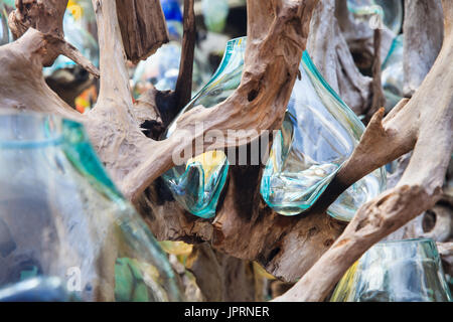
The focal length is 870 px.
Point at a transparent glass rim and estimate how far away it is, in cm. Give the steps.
Position in the image: (405, 242)
Endpoints: (374, 244), (433, 239)
Span in the image = sqrt((433 - 374)^2 + (244 - 239)^2) = 59 px
Actual span: about 8.0 cm
Depth = focal length * actual span / span in the image = 870 * 8.0 / 59 = 118.0 cm
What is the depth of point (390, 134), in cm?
128.1
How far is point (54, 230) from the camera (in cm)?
99.6
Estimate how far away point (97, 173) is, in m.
1.020
